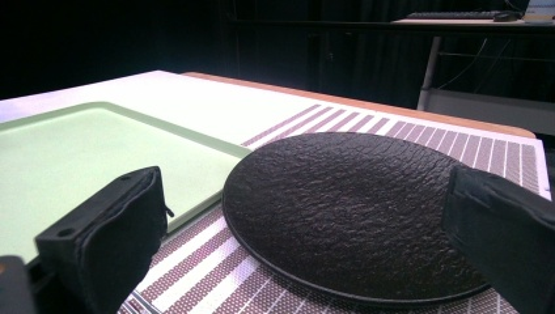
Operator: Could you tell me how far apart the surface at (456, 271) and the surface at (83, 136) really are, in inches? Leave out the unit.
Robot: 17
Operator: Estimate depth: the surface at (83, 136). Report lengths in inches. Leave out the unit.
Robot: 15
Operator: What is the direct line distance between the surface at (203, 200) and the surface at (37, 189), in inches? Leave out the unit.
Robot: 7
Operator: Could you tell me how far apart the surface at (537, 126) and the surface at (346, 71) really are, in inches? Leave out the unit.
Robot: 36
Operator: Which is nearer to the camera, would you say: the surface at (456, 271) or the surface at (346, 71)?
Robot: surface at (456, 271)
